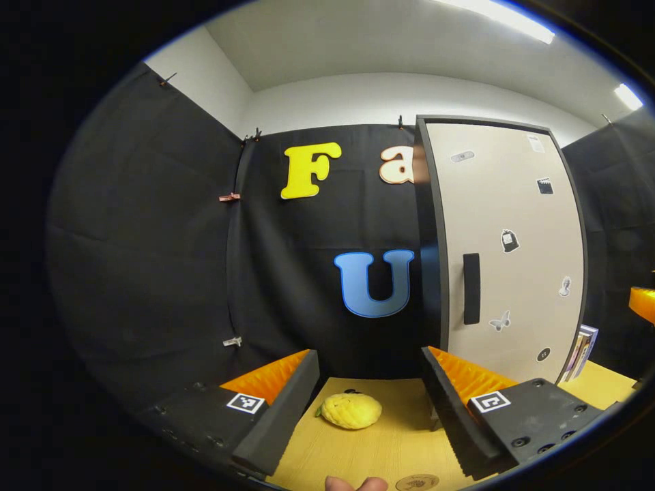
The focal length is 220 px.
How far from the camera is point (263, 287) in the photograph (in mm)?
928

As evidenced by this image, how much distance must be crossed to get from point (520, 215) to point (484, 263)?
0.139 meters

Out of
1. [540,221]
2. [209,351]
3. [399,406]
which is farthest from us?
[209,351]

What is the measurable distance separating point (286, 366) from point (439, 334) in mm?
335

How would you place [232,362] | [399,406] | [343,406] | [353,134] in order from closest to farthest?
[343,406] < [399,406] < [232,362] < [353,134]

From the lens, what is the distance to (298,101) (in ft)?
3.513

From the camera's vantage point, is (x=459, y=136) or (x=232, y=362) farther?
(x=232, y=362)

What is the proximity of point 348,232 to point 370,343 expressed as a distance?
0.545m

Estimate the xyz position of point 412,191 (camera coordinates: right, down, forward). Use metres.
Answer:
(0.366, -0.275, 0.878)

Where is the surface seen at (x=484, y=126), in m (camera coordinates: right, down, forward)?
(0.341, -0.320, 0.330)

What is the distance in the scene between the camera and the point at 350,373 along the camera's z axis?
32.69 inches

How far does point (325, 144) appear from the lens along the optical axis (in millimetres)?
966

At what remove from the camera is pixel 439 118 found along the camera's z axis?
0.385 meters

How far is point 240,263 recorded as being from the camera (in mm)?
933

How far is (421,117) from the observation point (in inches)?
15.59

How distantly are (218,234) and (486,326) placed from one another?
100.9 cm

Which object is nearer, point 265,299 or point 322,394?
point 322,394

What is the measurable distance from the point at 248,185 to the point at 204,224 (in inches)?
12.66

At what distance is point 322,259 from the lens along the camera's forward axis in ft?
2.963

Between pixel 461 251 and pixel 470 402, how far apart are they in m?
0.339

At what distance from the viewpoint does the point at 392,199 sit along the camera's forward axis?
88.9cm

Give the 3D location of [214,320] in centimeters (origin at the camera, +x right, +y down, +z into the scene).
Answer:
(-49.3, 34.9, 78.5)
